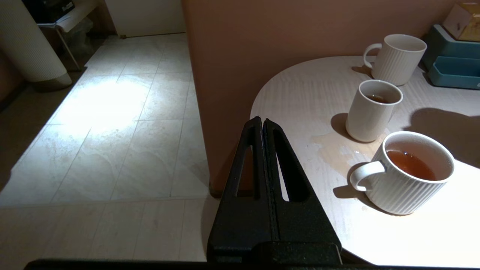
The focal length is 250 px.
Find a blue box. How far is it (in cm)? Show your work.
Pixel: (454, 72)
Endpoints: (453, 87), (455, 57)
Apparent size = sqrt((455 - 453)^2 + (87 - 57)^2) = 30 px
True size ≈ 7.6 cm
Depth = focal length * true size / apparent size = 250 * 7.6 / 30 = 63.3 cm
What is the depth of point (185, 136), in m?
1.614
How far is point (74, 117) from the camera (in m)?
1.808
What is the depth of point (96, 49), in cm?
251.7
